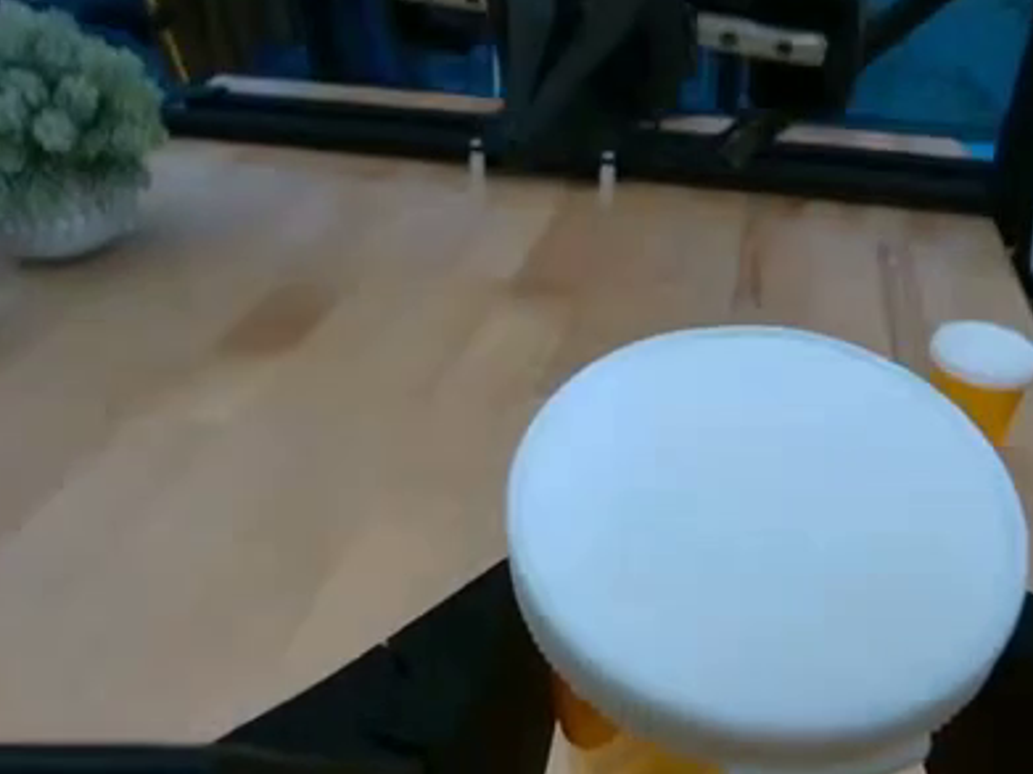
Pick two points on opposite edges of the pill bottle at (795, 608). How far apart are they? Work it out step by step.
Actual size ≈ 4.0 cm
Edges: (524, 608), (1018, 608)
Apparent size = 1018 − 524 = 494 px
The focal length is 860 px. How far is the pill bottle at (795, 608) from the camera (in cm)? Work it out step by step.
Depth = focal length × actual size ÷ apparent size = 860 × 4.0 ÷ 494 = 7.0 cm
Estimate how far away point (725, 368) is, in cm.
8.3
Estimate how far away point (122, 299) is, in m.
0.51
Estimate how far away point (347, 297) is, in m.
0.52
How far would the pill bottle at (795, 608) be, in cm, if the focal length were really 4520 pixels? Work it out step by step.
Depth = focal length × actual size ÷ apparent size = 4520 × 4.0 ÷ 494 = 36.6 cm
